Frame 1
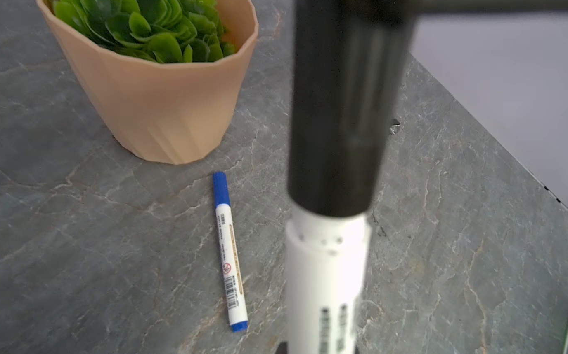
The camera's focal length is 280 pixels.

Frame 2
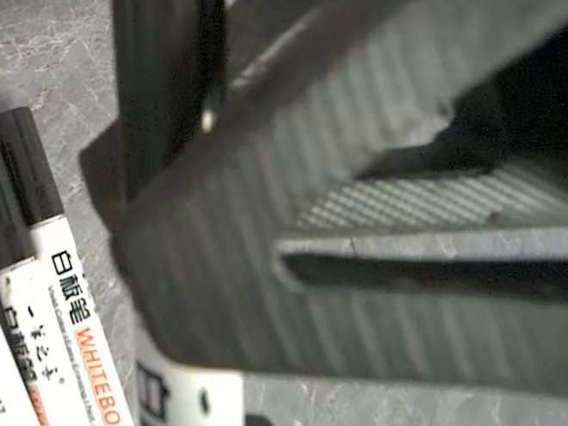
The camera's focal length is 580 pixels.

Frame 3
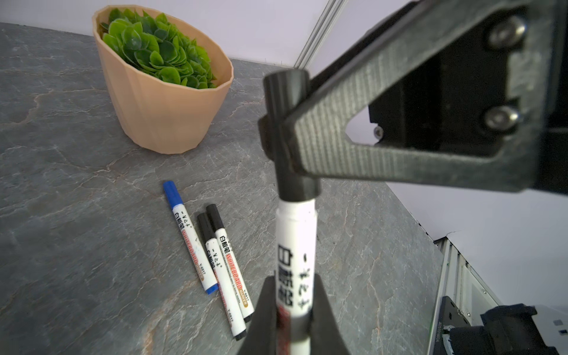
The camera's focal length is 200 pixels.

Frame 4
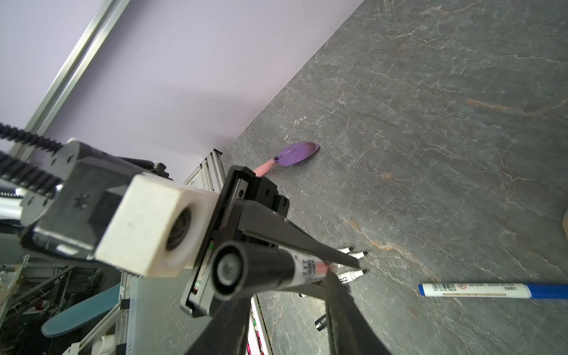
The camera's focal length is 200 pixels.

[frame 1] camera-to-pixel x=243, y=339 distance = 22 centimeters
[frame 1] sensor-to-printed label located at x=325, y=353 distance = 5 centimeters
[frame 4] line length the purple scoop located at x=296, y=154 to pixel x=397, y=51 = 30 centimeters
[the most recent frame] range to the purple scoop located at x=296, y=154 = 46 centimeters
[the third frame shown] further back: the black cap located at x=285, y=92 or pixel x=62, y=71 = pixel x=62, y=71
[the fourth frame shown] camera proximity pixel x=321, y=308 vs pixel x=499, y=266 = pixel x=499, y=266
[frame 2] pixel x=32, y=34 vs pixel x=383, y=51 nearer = pixel x=383, y=51
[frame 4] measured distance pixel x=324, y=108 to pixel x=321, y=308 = 40 centimeters
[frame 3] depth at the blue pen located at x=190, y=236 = 23 centimeters
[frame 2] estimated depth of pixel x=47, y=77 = 19 centimeters
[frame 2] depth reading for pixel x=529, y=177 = 11 centimeters
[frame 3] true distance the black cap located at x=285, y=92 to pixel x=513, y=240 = 76 centimeters
